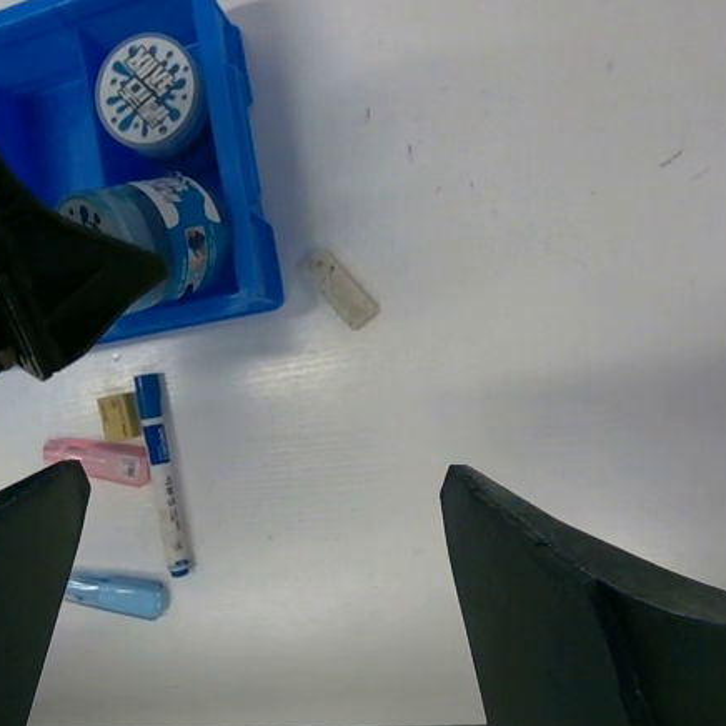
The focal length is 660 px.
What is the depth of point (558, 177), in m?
0.385
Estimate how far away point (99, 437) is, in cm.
47.2
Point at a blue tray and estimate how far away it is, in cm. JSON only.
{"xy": [25, 62], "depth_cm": 41.8}
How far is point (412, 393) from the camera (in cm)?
41.5
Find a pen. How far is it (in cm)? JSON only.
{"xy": [147, 383], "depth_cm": 44.8}
